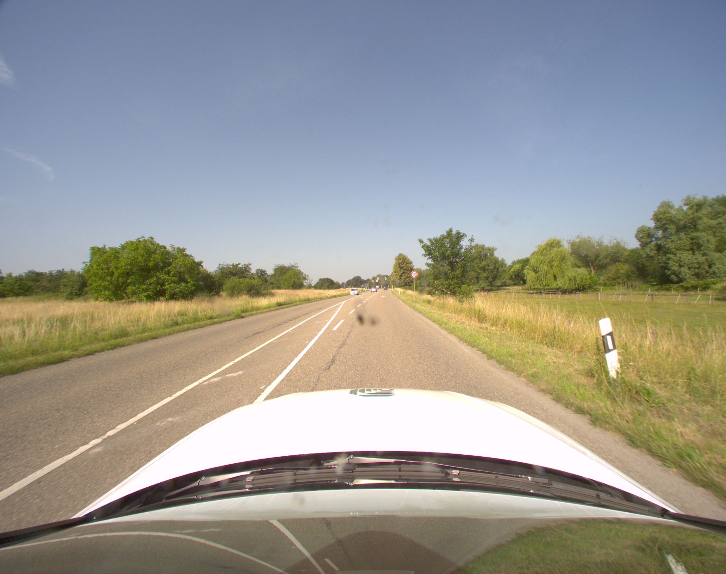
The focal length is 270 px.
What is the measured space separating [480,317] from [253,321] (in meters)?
10.7

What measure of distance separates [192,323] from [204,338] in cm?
518

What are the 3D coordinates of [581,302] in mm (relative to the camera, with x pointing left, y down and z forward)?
(-31549, 2484, 40086)

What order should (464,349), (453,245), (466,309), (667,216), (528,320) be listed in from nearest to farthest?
(464,349) < (528,320) < (466,309) < (453,245) < (667,216)

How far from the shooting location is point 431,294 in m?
23.6

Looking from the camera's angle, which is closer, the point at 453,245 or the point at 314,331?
the point at 314,331

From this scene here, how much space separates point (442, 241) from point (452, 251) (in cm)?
142

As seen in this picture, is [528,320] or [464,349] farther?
[528,320]

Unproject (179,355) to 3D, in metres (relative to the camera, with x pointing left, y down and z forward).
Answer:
(4.57, 1.67, 6.57)

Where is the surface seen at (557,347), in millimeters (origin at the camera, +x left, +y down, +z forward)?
(-4636, 1515, 6661)

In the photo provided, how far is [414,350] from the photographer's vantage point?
6481 millimetres

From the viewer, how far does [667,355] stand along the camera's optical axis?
4.93 m

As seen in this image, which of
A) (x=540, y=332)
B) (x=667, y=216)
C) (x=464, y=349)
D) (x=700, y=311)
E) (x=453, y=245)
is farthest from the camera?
(x=667, y=216)

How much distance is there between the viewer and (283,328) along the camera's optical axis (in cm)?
1056

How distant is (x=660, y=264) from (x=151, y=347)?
289 feet

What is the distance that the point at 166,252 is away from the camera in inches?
1115

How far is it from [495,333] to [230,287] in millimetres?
48457

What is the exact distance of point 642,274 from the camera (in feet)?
211

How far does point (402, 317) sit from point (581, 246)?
295 feet

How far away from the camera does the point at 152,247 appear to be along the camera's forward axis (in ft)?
91.8

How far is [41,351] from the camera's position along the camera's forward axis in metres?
7.45

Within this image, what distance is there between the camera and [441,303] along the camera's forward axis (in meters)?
19.4

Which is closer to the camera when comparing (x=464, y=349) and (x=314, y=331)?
(x=464, y=349)
